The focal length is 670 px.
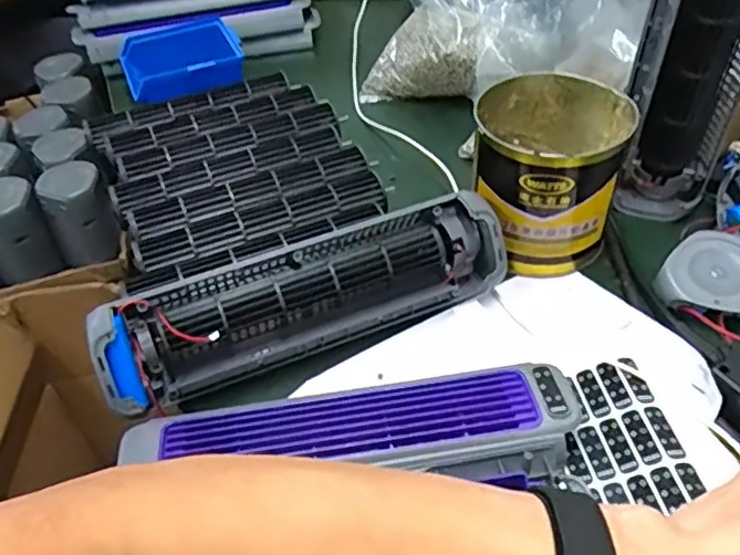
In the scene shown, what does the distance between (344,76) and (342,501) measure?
61.8cm

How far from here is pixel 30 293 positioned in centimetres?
78.8

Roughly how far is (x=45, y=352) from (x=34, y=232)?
0.167m

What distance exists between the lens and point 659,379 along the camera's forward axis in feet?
1.542

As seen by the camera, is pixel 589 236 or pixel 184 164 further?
pixel 184 164

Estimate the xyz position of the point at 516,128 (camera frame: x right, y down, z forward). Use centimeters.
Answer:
(12.8, -13.1, 59.2)

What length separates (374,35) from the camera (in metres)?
0.847

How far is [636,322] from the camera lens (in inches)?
20.37

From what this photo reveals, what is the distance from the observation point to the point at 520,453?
0.415m

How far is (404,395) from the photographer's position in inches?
17.88

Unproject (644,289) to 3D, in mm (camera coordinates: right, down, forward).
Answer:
(217, 9, 538)

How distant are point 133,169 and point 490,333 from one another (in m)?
0.359

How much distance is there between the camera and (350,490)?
0.857ft

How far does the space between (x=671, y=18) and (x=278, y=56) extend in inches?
18.16

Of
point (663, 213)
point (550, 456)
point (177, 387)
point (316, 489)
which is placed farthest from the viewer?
point (663, 213)

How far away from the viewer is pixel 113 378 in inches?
17.23

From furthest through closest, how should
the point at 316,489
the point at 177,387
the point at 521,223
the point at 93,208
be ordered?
the point at 93,208, the point at 521,223, the point at 177,387, the point at 316,489

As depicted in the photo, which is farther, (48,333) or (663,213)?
(48,333)

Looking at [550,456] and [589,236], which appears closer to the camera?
[550,456]

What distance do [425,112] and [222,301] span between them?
1.202ft

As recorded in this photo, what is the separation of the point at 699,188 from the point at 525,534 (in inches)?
17.24

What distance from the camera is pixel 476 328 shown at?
544mm

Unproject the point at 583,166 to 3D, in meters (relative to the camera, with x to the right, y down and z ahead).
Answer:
(0.156, -0.081, 0.495)
